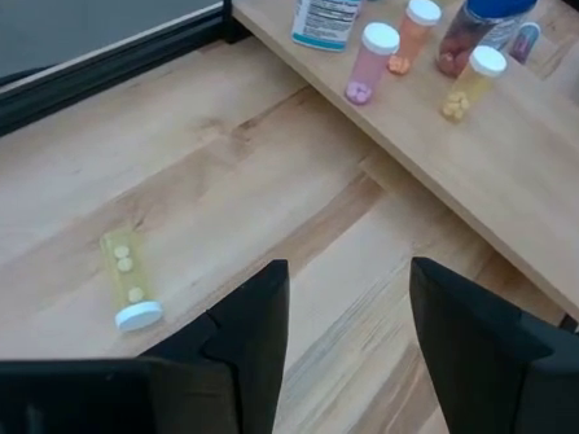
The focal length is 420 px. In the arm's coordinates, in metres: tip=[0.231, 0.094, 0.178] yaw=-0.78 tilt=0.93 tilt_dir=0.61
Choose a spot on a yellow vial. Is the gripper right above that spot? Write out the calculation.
Yellow vial: pixel (128, 279)
Going straight down, the gripper lands at: (258, 389)
Gap right in the picture ≈ -0.091 m
Gap up in the picture ≈ 0.065 m
Picture right, in the arm's axes = (cos(yaw), sin(yaw)) = (cos(-0.78), sin(-0.78)) = (0.711, -0.703)
Picture up, in the arm's axes = (-sin(yaw), cos(yaw)) = (0.703, 0.711)
Move = gap right × picture right + gap up × picture up = -0.091 × (0.711, -0.703) + 0.065 × (0.703, 0.711) = (-0.019, 0.110) m
New position = tip + move = (0.231, 0.094) + (-0.019, 0.110) = (0.212, 0.204) m
Distance to move = √((-0.019)² + 0.110²) = 0.112 m
Lined up (within 0.02 m)? 0.112 ≥ 0.02, so no
